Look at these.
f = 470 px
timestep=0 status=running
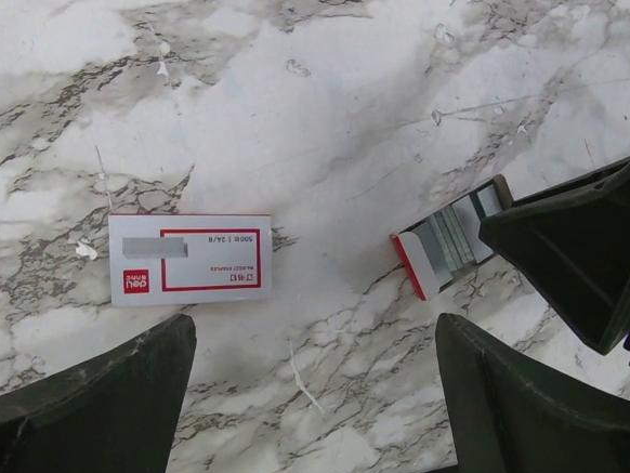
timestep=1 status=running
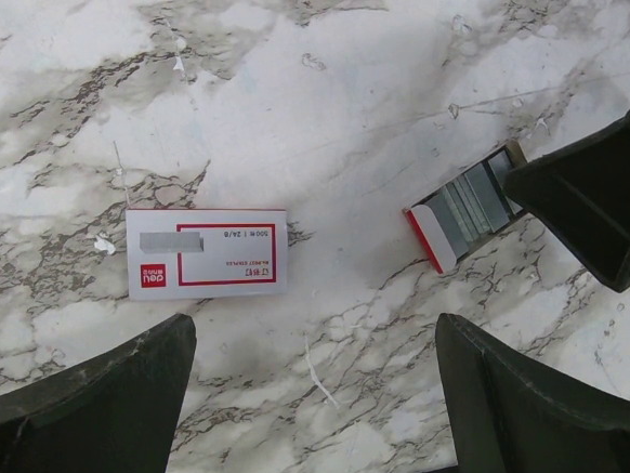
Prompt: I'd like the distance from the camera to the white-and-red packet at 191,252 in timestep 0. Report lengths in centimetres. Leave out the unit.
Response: 20.4

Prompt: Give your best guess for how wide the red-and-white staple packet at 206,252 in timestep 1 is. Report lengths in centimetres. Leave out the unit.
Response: 3.8

